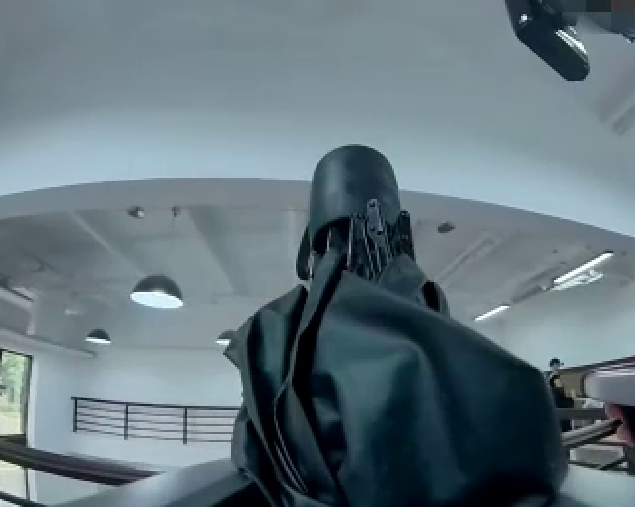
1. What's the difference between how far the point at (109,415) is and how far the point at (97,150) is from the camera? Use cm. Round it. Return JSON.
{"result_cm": 444}
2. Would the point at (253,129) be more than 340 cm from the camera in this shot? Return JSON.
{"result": false}
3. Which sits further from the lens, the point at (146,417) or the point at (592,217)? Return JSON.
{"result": "point at (146,417)"}
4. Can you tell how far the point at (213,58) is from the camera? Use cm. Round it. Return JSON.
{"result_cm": 177}
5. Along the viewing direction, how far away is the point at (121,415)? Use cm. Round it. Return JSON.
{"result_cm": 591}
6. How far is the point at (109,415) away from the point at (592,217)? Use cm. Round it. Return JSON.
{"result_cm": 908}
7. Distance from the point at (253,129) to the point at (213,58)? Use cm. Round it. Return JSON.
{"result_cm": 76}
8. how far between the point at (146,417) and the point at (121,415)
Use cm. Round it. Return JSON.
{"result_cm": 68}
